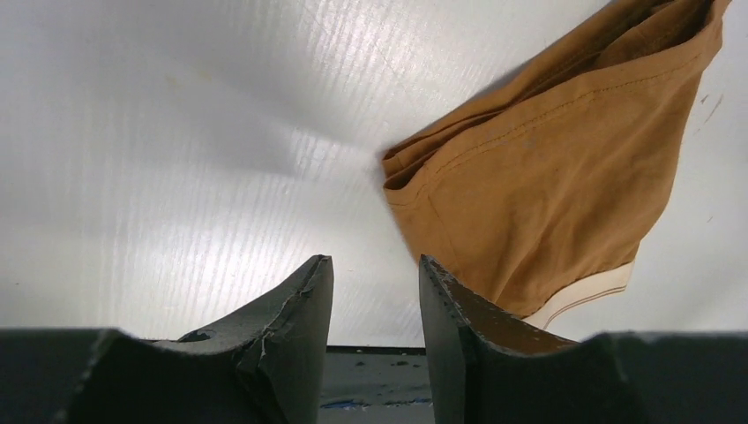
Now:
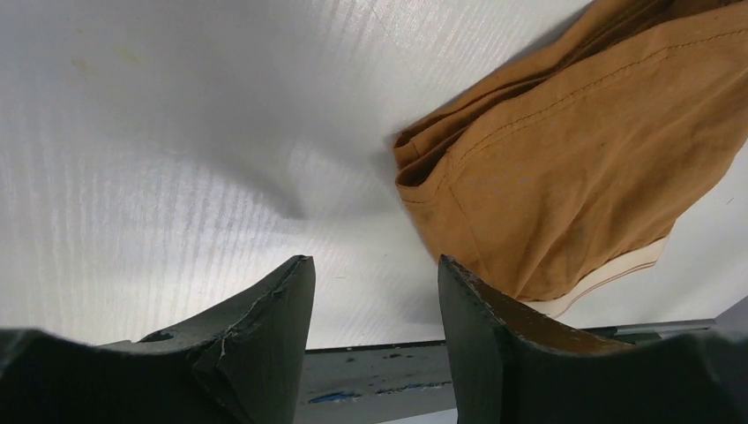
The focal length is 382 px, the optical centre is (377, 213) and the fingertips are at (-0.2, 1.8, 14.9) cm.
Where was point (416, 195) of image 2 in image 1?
[399, 198]
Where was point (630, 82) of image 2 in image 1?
[568, 117]
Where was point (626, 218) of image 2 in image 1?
[585, 237]
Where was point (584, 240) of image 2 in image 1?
[551, 257]
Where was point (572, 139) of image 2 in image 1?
[529, 162]
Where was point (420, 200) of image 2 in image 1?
[402, 202]
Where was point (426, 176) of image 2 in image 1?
[406, 182]
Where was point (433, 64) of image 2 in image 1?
[422, 84]
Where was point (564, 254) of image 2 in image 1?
[536, 270]
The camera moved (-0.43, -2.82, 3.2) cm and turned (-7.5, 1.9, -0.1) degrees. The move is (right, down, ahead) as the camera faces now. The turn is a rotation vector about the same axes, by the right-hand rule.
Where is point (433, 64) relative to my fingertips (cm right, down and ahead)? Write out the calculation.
In image 1: (422, 84)
Lens distortion: small
Without the rotation = (422, 84) rotated by (7.5, -1.9, 0.1) degrees = (412, 26)
Parallax in y = 26 - 64 = -38 px
Pixels from centre = 26 - 213 = -187 px
Depth = (focal length * move down - pixels from centre * move ahead) / parallax = (382 * (-2.82) - (-187) * 3.2) / (-38) = (-1077.24 - (-598.4)) / (-38) = -478.84 / (-38) = 12.6 cm
Right of the camera = (x - centre x) * depth / focal length = (433 - 377) * 12.6 / 382 = 1.8 cm
Down from the camera = (y - centre y) * depth / focal length = (64 - 213) * 12.6 / 382 = -4.9 cm
Offset = (right, down, depth) - fingertips = (1.8, -4.9, 12.6) - (-0.2, 1.8, 14.9) = (2.0, -6.7, -2.3) cm
Between the fingers? no
